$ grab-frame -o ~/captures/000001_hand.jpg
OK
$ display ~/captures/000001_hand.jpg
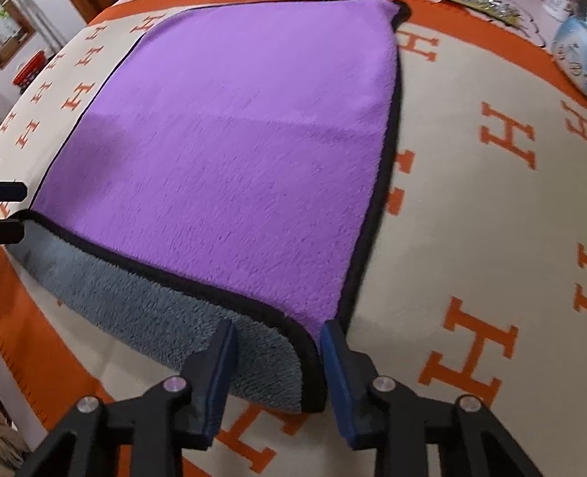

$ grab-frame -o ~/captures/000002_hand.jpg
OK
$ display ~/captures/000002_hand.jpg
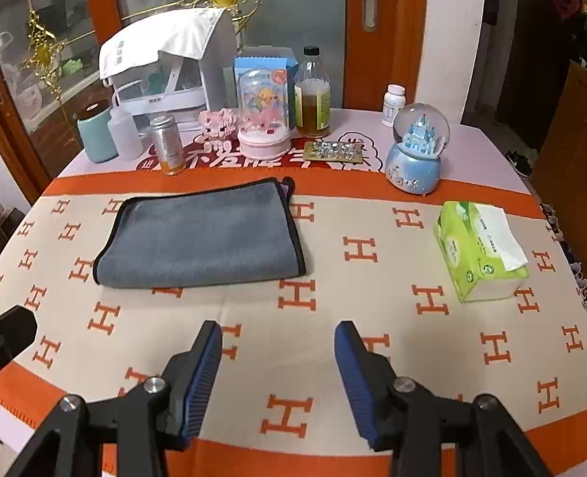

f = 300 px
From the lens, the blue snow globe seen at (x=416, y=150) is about 453 millimetres away.
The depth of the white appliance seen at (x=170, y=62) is 537 millimetres.
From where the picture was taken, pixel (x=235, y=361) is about 307 millimetres away.
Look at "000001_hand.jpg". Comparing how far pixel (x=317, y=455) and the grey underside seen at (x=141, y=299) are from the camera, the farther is the grey underside seen at (x=141, y=299).
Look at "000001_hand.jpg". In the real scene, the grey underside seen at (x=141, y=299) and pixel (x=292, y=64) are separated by 191 millimetres, point to point.
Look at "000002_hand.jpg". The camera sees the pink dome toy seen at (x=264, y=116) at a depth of 539 millimetres.
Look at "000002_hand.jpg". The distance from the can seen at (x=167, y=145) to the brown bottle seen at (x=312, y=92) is 300 millimetres.
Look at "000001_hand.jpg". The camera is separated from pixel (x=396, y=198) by 154 millimetres.
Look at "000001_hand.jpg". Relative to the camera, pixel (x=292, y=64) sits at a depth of 198 millimetres.
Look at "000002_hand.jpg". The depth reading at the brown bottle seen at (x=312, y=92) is 543 millimetres.
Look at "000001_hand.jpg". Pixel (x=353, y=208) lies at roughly 151 millimetres from the camera.
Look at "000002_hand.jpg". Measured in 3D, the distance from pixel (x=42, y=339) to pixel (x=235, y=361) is 309 millimetres.
